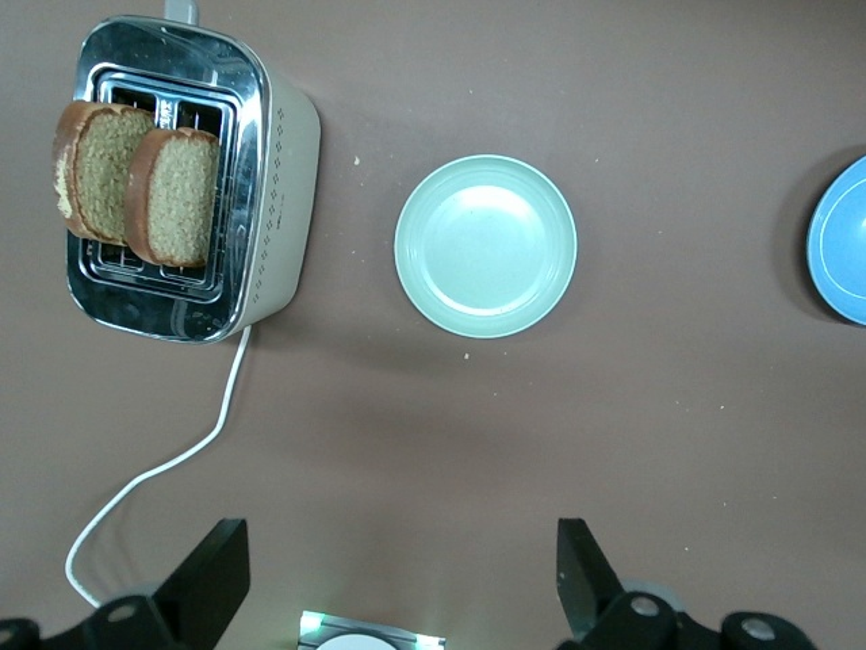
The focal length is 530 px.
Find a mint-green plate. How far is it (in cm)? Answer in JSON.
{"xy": [485, 243], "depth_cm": 58.7}
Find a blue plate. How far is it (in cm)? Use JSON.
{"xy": [836, 230], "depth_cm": 57.4}
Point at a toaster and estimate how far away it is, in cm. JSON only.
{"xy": [196, 77], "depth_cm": 39.5}
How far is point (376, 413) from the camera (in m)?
0.639
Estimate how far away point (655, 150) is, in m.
0.569
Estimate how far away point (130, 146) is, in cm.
40.8
